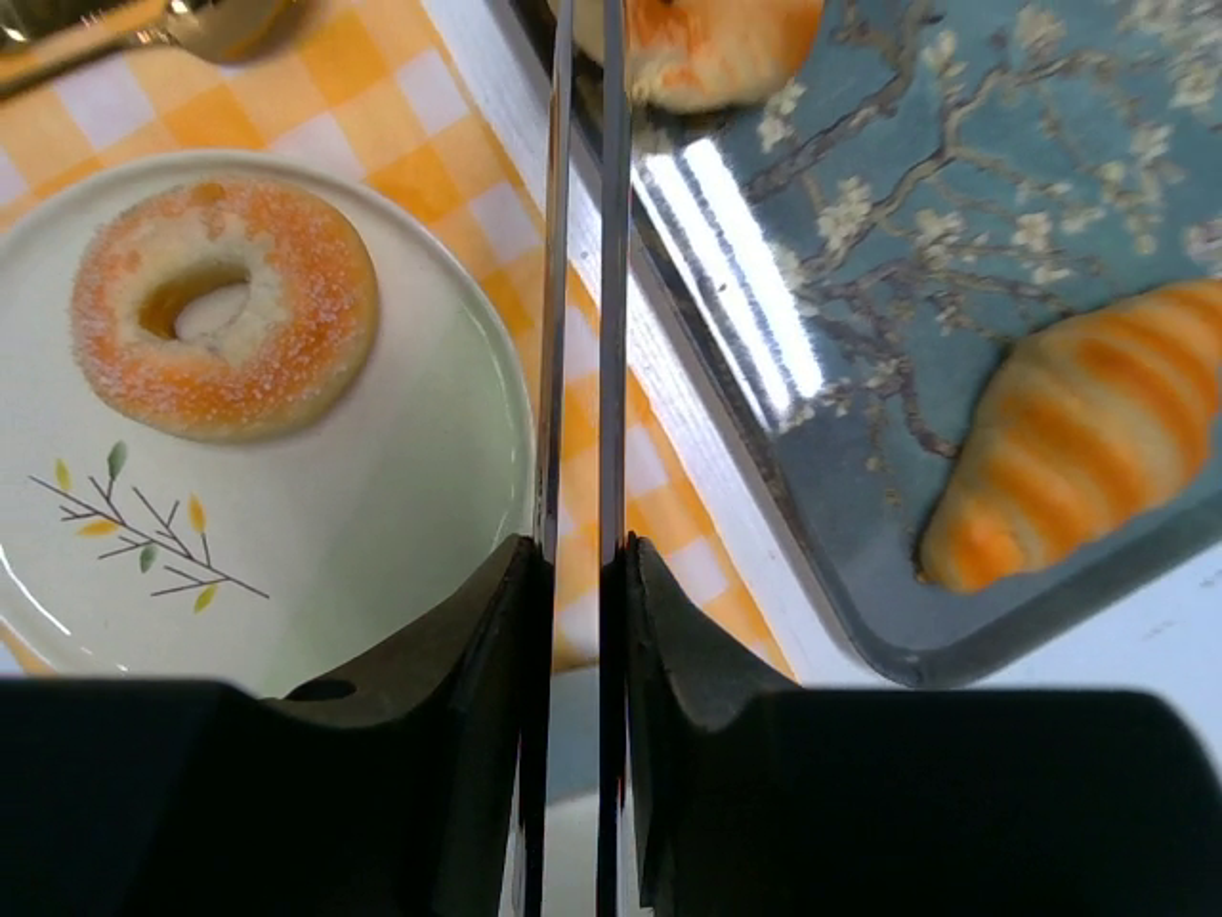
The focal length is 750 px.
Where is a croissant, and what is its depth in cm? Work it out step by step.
Location: (1093, 421)
Endpoints: (1023, 339), (1125, 523)
Apparent span = sqrt((1125 - 1023)**2 + (523 - 339)**2) = 210 px
Real span ~ 7.8 cm
Depth = focal length * real span / apparent span = 750 * 7.8 / 210 = 27.9 cm
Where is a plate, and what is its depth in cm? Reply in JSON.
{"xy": [256, 564], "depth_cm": 28.1}
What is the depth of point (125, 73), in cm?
25.6
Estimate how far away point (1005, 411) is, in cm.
28.4
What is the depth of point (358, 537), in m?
0.283
